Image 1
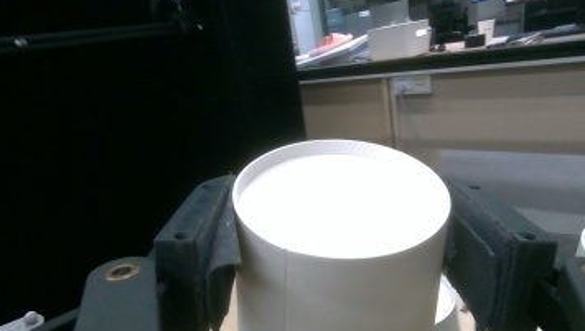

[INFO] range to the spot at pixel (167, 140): 1337mm
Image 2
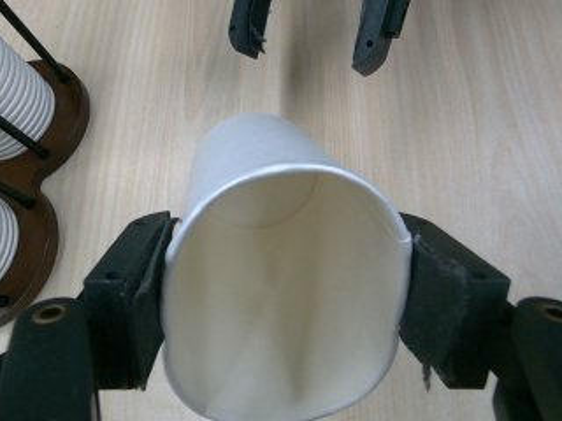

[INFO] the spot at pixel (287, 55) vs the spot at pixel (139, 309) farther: the spot at pixel (287, 55)
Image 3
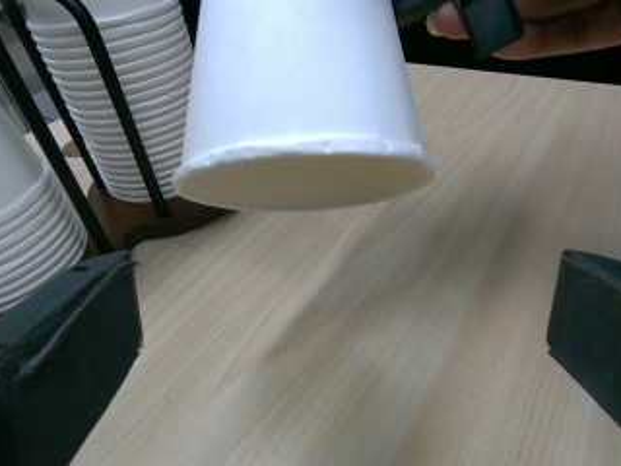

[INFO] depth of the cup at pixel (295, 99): 99mm
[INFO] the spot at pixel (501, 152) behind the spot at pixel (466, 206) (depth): 39mm
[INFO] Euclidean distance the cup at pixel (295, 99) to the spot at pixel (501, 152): 221mm
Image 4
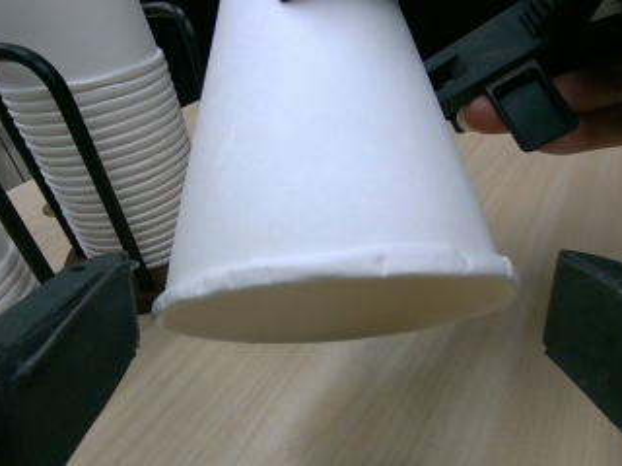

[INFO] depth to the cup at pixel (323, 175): 73mm
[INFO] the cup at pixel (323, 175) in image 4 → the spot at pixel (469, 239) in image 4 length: 28mm
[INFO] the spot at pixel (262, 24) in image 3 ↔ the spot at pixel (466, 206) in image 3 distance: 170mm
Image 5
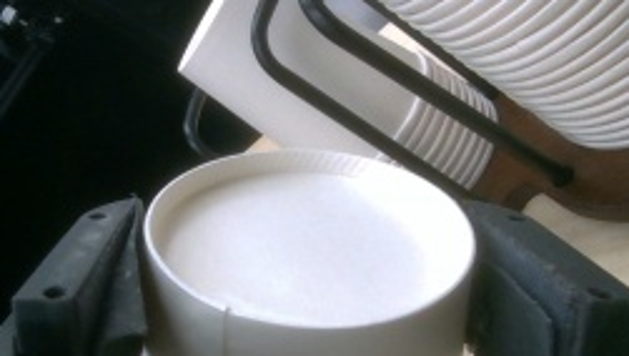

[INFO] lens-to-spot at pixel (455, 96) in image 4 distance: 143mm
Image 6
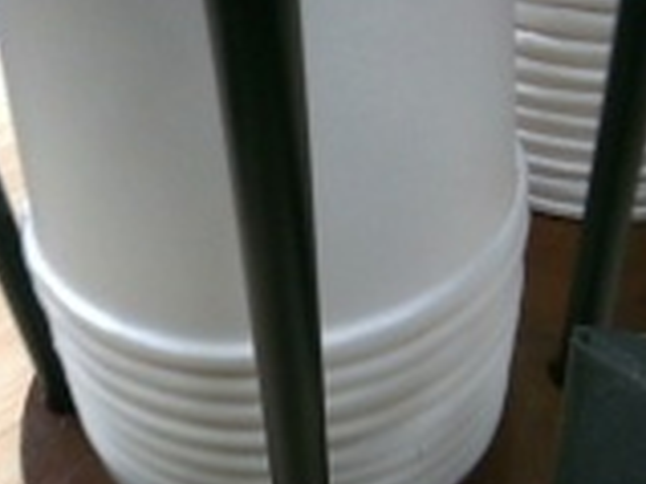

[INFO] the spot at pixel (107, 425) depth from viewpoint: 131mm
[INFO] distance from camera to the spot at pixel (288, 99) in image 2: 259mm
